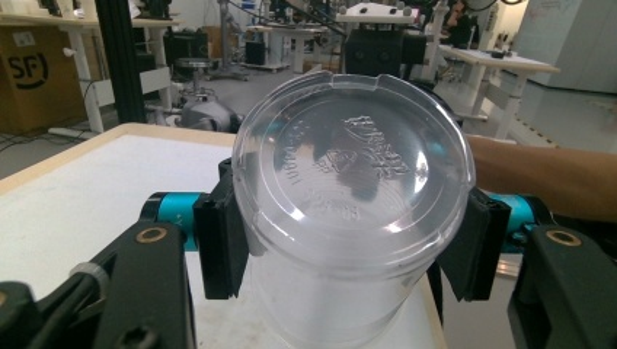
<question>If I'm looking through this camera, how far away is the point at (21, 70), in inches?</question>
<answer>74 in</answer>
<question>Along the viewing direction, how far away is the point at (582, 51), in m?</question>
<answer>4.26 m</answer>
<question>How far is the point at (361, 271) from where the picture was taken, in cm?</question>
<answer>8 cm</answer>
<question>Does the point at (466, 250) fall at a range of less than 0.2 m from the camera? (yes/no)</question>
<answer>yes</answer>
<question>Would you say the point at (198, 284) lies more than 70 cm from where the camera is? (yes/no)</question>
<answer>no</answer>
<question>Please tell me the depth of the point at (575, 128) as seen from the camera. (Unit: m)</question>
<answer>3.08 m</answer>
